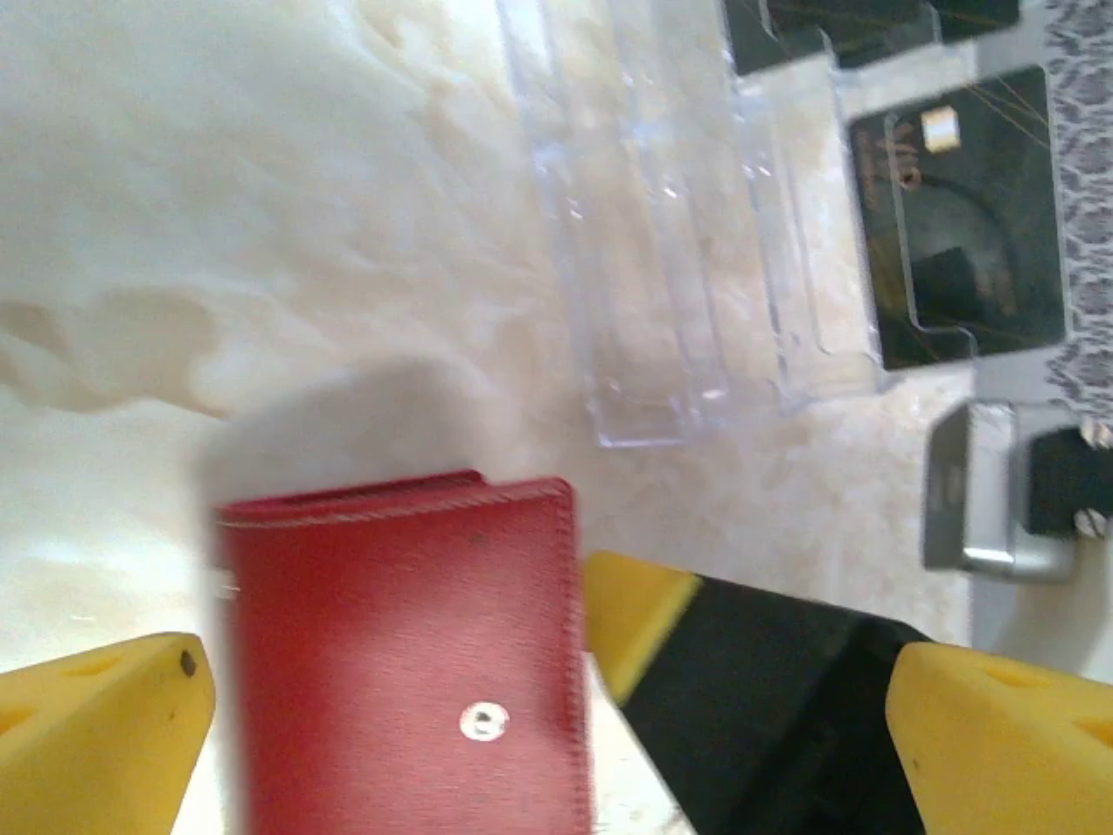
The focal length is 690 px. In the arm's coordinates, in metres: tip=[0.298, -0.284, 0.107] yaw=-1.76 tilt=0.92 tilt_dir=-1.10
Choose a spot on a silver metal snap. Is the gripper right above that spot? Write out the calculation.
Silver metal snap: pixel (484, 721)
Spot straight below the gripper: (306, 598)
Error right in the picture ≈ 0.036 m
Error up in the picture ≈ -0.031 m
Picture right, in the arm's axes = (cos(yaw), sin(yaw)) = (cos(-1.76), sin(-1.76)) = (-0.188, -0.982)
Picture up, in the arm's axes = (-sin(yaw), cos(yaw)) = (0.982, -0.188)
Move = error right × picture right + error up × picture up = 0.036 × (-0.188, -0.982) + (-0.031) × (0.982, -0.188) = (-0.037, -0.030) m
New position = tip + move = (0.298, -0.284) + (-0.037, -0.030) = (0.261, -0.314) m
Length of the move = √((-0.037)² + (-0.030)²) = 0.048 m
Lined up (within 0.02 m)? 0.048 ≥ 0.02, so no
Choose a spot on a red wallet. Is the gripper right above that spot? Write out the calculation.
Red wallet: pixel (407, 634)
Spot straight below the gripper: (306, 598)
Error right in the picture ≈ 0.020 m
Error up in the picture ≈ -0.009 m
Picture right, in the arm's axes = (cos(yaw), sin(yaw)) = (cos(-1.76), sin(-1.76)) = (-0.188, -0.982)
Picture up, in the arm's axes = (-sin(yaw), cos(yaw)) = (0.982, -0.188)
Move = error right × picture right + error up × picture up = 0.020 × (-0.188, -0.982) + (-0.009) × (0.982, -0.188) = (-0.013, -0.018) m
New position = tip + move = (0.298, -0.284) + (-0.013, -0.018) = (0.285, -0.302) m
Length of the move = √((-0.013)² + (-0.018)²) = 0.022 m
Lined up (within 0.02 m)? 0.022 ≥ 0.02, so no
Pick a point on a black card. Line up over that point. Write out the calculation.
Black card: pixel (952, 169)
Spot straight below the gripper: (306, 598)
Error right in the picture ≈ 0.170 m
Error up in the picture ≈ 0.121 m
Picture right, in the arm's axes = (cos(yaw), sin(yaw)) = (cos(-1.76), sin(-1.76)) = (-0.188, -0.982)
Picture up, in the arm's axes = (-sin(yaw), cos(yaw)) = (0.982, -0.188)
Move = error right × picture right + error up × picture up = 0.170 × (-0.188, -0.982) + 0.121 × (0.982, -0.188) = (0.087, -0.190) m
New position = tip + move = (0.298, -0.284) + (0.087, -0.190) = (0.385, -0.474) m
Length of the move = √(0.087² + (-0.190)²) = 0.209 m
Lined up to begin with (within 0.02 m)? 0.209 ≥ 0.02, so no
